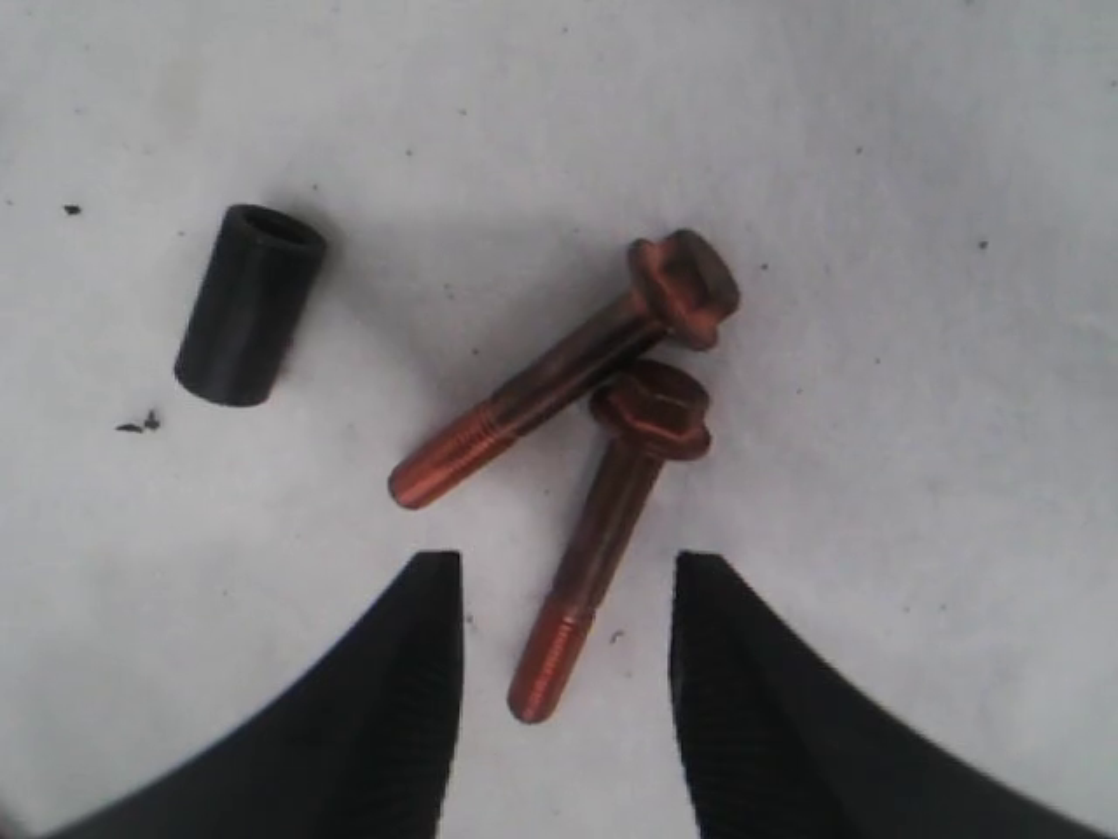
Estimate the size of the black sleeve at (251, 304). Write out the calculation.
Physical span ≈ 3.6 cm
Edges: (218, 403), (282, 214)
Span in the image = √((282 - 218)² + (403 - 214)²) = 200 px
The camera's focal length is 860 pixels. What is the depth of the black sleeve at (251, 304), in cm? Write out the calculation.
Depth = focal length × physical span / span in the image = 860 × 3.6 / 200 = 15.5 cm
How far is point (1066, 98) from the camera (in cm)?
12.2
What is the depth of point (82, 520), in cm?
19.3
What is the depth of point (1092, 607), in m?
0.136
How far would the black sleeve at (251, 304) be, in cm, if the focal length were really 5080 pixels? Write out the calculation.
Depth = focal length × physical span / span in the image = 5080 × 3.6 / 200 = 91.4 cm
